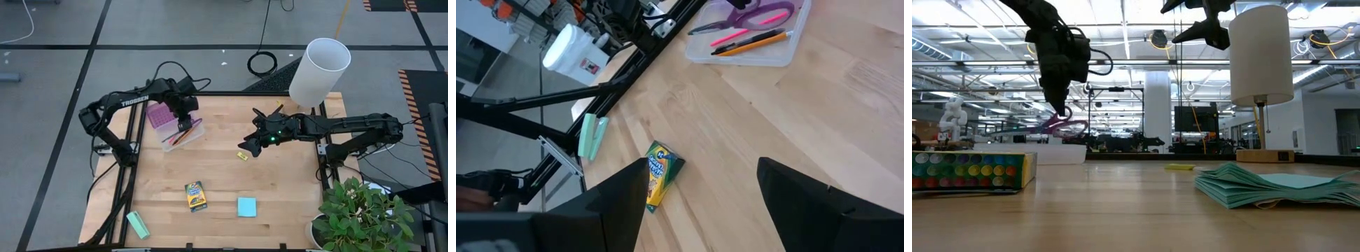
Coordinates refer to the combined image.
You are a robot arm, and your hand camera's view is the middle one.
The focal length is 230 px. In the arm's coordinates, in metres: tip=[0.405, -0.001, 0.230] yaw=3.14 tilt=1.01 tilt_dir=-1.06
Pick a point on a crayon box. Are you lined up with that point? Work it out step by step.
Crayon box: at (659, 174)
Going straight down, the gripper lands at: (807, 212)
Error right in the image ≈ -0.218 m
Error up in the image ≈ 0.075 m
Image right, in the arm's axes = (cos(yaw), sin(yaw)) = (cos(3.14), sin(3.14)) = (-1.000, 0.002)
Image up, in the arm's axes = (-sin(yaw), cos(yaw)) = (-0.002, -1.000)
Move = error right × image right + error up × image up = -0.218 × (-1.000, 0.002) + 0.075 × (-0.002, -1.000) = (0.218, -0.075) m
Goal = tip + move = (0.405, -0.001) + (0.218, -0.075) = (0.623, -0.076) m
Distance to move = √(0.218² + (-0.075)²) = 0.231 m
Lined up (within 0.02 m)? 0.231 ≥ 0.02, so no
